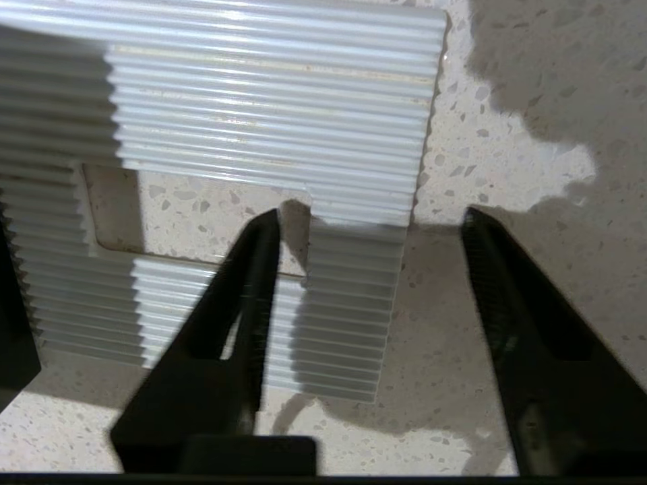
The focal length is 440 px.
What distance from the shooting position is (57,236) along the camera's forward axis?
0.145m

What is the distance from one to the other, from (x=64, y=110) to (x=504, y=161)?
0.395 ft

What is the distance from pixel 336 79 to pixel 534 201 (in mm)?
62

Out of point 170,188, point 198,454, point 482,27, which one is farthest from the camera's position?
point 170,188

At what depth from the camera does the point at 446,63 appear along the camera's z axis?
105mm

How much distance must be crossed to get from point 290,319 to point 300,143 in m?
0.060

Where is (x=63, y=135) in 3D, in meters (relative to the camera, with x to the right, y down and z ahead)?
(-0.074, -0.030, 0.128)

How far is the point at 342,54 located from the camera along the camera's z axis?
0.353ft

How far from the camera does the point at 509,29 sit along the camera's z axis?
0.100m

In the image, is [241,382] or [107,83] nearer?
[241,382]

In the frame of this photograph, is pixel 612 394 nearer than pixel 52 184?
Yes

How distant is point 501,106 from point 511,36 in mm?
16

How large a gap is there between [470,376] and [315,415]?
6.0cm

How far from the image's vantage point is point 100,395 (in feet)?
0.598

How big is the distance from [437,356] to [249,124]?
0.095 metres

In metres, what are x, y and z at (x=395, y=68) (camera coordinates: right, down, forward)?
(0.017, -0.042, 0.107)

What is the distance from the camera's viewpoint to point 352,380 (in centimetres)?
15.7

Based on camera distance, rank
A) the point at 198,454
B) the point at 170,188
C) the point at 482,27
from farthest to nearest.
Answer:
1. the point at 170,188
2. the point at 482,27
3. the point at 198,454

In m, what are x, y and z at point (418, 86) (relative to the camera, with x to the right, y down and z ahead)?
(0.023, -0.038, 0.108)

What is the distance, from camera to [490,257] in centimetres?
10.4

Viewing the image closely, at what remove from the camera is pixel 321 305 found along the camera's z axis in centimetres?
14.4

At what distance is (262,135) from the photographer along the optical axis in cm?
12.0

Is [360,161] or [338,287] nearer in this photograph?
[360,161]
